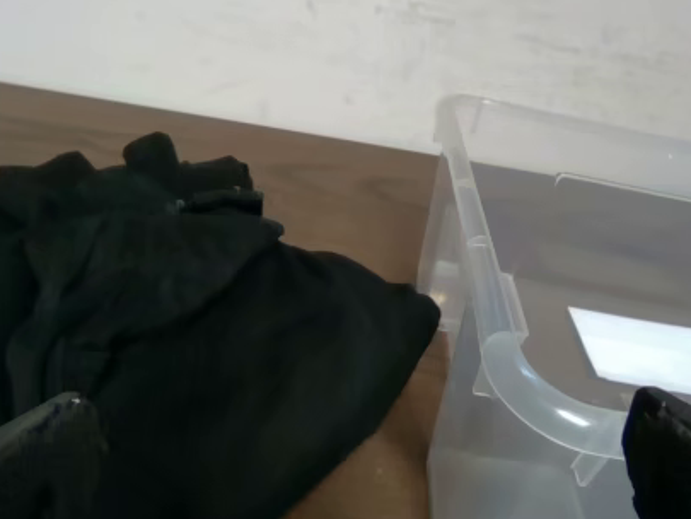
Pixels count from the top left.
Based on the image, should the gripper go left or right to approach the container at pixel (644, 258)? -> Right.
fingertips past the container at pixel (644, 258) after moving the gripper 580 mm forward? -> Yes.
